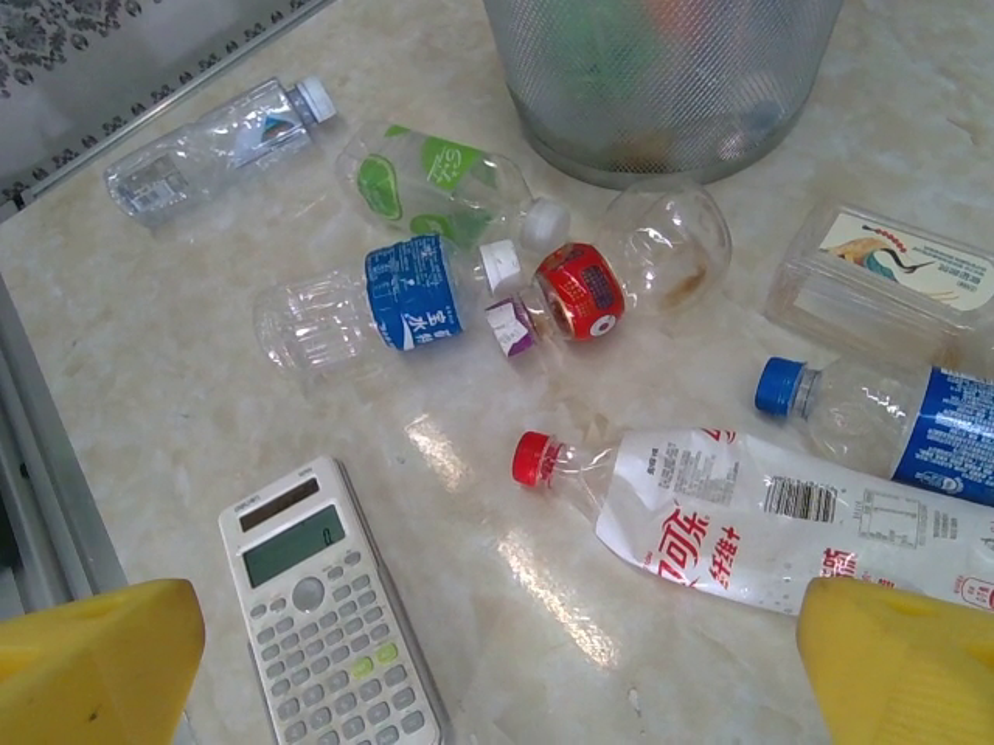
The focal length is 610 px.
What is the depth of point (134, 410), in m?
0.423
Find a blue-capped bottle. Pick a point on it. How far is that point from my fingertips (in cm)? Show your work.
Where the fingertips would meet: pixel (501, 609), depth ≈ 9.3 cm
Blue-capped bottle: pixel (917, 427), depth ≈ 27.0 cm
Ahead = object depth − fingertip depth = 27.0 − 9.3 = 17.7 cm
Right of the fingertips ≈ 18.7 cm
Down from the fingertips ≈ -1.4 cm
Distance = √(ahead² + right² + down²) = √(17.7² + 18.7² + (-1.4)²) = 25.8 cm
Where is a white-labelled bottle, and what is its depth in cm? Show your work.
Location: (174, 174)
Edge pixels: (117, 204), (327, 93)
Apparent span = √((327 − 117)² + (204 − 93)²) = 238 px
Actual span ≈ 18.0 cm
Distance = focal length × actual span / apparent span = 610 × 18.0 / 238 = 46.1 cm
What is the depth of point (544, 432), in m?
0.357
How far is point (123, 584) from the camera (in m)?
0.372
